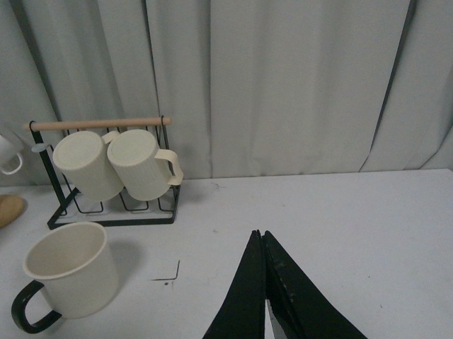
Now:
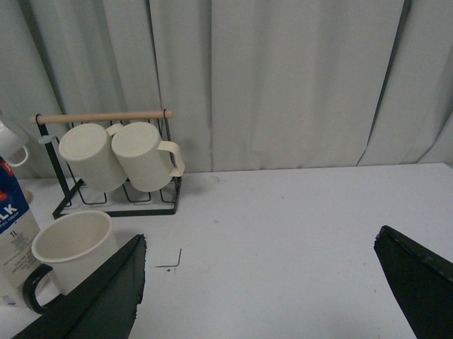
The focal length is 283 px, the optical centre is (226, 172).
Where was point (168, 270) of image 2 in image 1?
[166, 283]
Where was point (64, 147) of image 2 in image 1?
[58, 155]
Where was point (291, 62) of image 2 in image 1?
[293, 67]
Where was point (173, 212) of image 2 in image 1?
[172, 222]
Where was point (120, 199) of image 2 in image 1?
[117, 208]
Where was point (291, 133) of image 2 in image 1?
[292, 139]
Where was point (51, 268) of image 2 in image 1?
[42, 285]
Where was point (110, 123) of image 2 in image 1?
[107, 130]
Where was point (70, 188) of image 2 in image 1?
[66, 197]
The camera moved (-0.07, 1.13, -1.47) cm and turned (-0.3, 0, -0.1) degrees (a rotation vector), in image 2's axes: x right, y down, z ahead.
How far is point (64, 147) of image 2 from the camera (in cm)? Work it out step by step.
Same point in image 1: (58, 155)
Lens distortion: small
Corrected for the turn = (58, 155) rotated by (0.3, 0, 0.1) degrees = (58, 153)
Disparity in x = 58 − 64 = -6 px, too small to triangulate
Depth ≈ 42.7 cm
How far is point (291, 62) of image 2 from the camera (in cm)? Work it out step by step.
Same point in image 1: (293, 67)
Lens distortion: small
Corrected for the turn = (293, 67) rotated by (0.3, 0, 0.1) degrees = (293, 65)
Disparity in y = 65 − 62 = 3 px, too small to triangulate
Depth ≈ 50.4 cm
